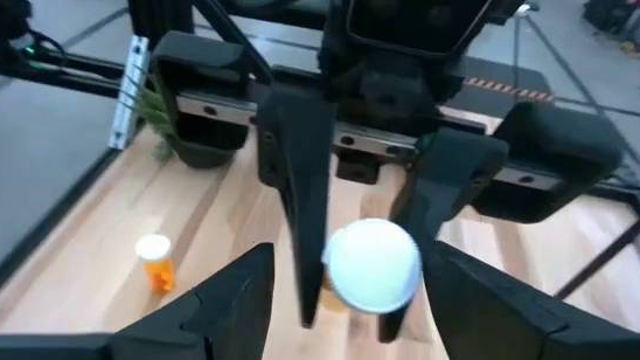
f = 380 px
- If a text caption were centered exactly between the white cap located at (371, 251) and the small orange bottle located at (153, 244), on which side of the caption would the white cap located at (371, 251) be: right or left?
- Right
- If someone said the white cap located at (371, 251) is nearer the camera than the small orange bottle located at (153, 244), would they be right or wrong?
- Right
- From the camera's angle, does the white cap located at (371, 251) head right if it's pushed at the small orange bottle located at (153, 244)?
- No
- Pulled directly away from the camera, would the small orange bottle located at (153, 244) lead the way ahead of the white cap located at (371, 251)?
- Yes
